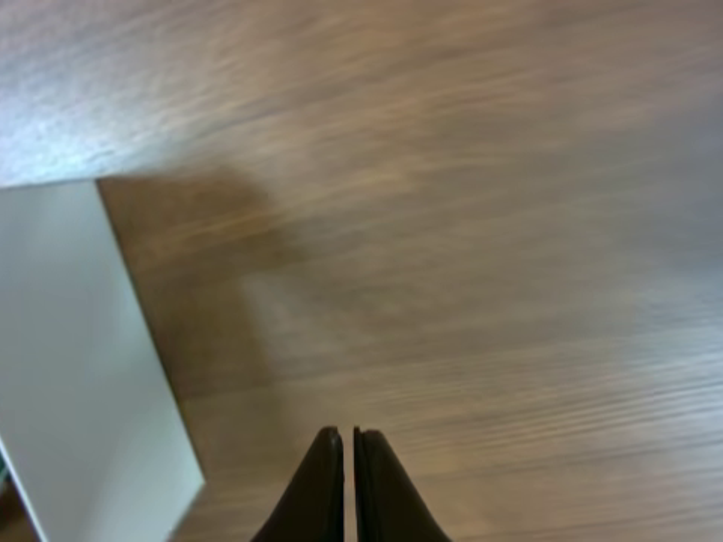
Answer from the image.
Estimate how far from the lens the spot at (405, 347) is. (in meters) about 0.252 m
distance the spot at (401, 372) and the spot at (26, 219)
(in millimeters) about 187 mm
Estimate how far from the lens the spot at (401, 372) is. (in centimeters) about 25.6 cm
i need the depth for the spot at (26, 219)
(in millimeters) about 206 mm
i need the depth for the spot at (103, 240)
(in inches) about 9.8 in
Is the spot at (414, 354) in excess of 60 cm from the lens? no
